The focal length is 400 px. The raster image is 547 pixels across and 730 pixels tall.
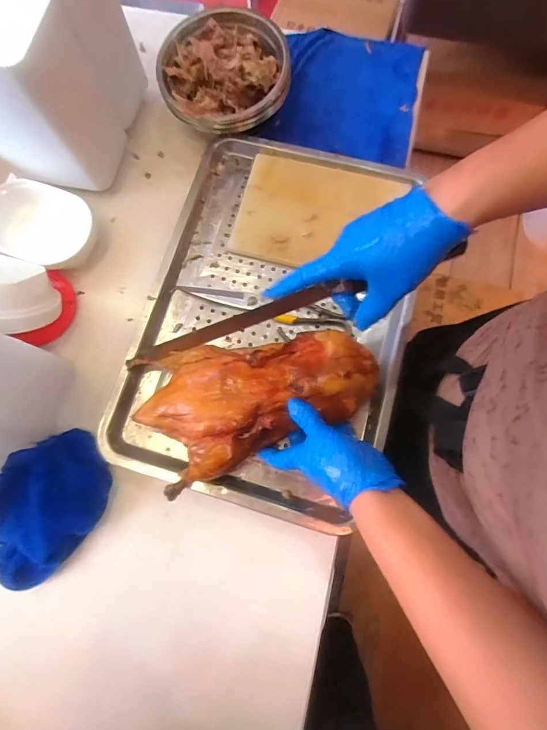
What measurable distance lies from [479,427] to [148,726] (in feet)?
1.607

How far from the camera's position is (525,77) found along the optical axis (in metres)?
1.179

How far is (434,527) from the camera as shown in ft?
1.204

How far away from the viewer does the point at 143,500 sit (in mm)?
532

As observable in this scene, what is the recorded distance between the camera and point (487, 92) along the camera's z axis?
1.221m

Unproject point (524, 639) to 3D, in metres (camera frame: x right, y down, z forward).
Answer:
(0.178, 0.194, 0.306)

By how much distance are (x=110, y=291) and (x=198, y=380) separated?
0.247 meters

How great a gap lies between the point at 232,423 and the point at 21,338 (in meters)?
0.300

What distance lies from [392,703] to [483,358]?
1.190 m

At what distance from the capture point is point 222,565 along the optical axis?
52.3 centimetres

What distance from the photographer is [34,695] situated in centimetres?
48.5

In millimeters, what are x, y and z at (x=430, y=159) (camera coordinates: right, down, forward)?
(594, -781, 1473)

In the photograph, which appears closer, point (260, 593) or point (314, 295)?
point (314, 295)

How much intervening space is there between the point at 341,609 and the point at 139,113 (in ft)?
4.340

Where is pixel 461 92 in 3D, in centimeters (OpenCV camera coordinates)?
(58.6, -85.2, 120.0)

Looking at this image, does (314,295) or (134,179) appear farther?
(134,179)

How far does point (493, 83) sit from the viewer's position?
3.907 feet

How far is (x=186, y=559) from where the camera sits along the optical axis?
1.716 ft

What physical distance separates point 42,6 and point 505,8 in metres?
1.132

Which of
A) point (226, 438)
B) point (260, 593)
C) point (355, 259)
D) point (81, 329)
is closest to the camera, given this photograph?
point (355, 259)

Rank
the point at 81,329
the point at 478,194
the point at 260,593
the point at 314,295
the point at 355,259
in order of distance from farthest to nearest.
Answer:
the point at 81,329, the point at 260,593, the point at 314,295, the point at 355,259, the point at 478,194

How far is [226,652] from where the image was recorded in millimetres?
504
